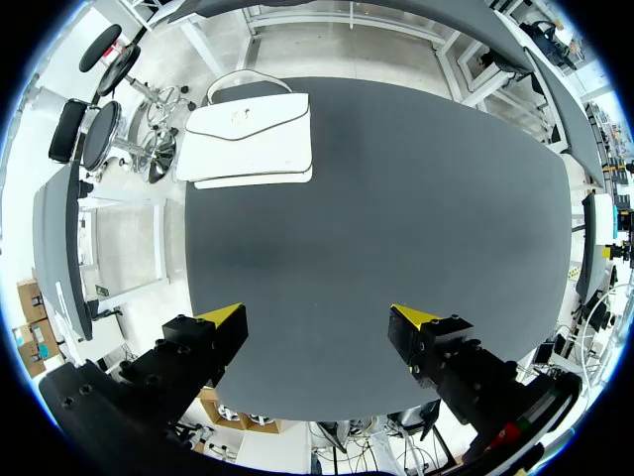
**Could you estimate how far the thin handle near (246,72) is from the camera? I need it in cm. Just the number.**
30.8

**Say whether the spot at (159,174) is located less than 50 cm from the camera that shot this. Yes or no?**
No.

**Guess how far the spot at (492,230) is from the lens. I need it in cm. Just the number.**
31.6

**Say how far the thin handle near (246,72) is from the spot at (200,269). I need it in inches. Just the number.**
15.3

